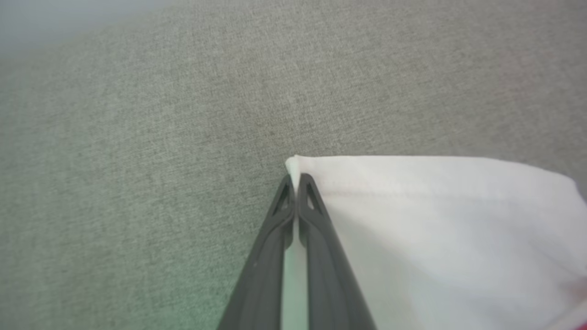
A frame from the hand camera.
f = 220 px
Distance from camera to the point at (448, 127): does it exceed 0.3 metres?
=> No
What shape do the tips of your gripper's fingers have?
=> They taper to narrow points.
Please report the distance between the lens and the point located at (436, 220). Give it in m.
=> 0.097
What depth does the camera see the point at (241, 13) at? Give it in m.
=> 0.115
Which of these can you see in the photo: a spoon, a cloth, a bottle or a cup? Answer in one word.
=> Cloth
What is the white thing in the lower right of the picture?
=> It looks like a piece of white fabric.
